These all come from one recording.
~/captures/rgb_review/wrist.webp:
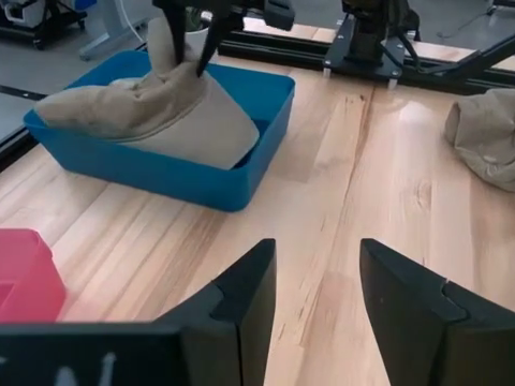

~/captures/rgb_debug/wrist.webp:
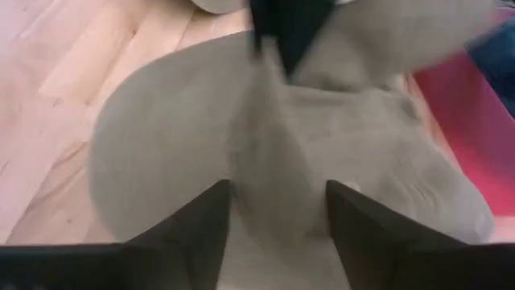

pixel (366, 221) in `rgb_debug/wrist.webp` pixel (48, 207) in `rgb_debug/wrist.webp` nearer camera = pixel (366, 221) in `rgb_debug/wrist.webp`
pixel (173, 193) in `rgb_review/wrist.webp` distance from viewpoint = 373 millimeters
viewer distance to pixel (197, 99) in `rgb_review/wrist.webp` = 362 millimeters
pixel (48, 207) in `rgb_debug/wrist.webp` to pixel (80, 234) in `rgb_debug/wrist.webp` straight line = 31 millimeters
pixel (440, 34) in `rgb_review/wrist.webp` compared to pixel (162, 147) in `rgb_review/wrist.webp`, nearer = pixel (162, 147) in `rgb_review/wrist.webp`
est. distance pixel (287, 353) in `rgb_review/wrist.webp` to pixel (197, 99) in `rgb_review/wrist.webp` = 254 millimeters
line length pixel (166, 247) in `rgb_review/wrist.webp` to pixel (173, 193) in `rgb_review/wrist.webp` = 61 millimeters
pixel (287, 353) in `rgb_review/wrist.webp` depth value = 265 millimeters
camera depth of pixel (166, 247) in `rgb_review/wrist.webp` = 339 millimeters
